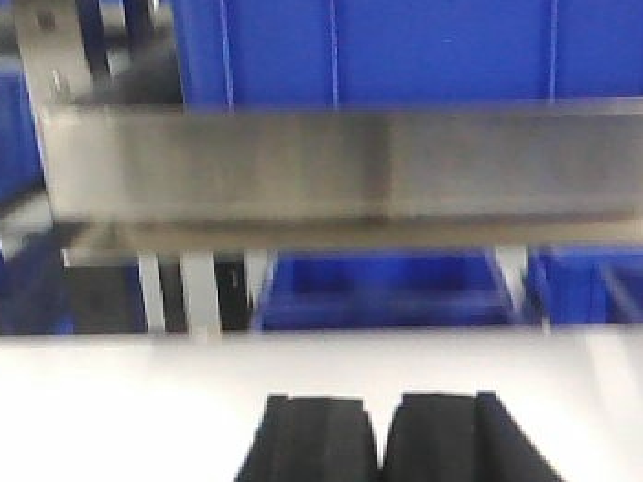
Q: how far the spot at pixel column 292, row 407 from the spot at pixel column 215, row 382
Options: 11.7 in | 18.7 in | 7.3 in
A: 18.7 in
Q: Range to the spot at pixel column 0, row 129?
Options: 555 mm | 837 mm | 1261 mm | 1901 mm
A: 1261 mm
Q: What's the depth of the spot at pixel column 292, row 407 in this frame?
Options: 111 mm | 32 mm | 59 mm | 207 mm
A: 111 mm
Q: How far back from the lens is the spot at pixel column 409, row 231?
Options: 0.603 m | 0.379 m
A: 0.603 m
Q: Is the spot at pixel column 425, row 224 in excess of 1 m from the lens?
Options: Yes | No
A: No
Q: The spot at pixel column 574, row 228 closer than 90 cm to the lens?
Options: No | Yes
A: Yes
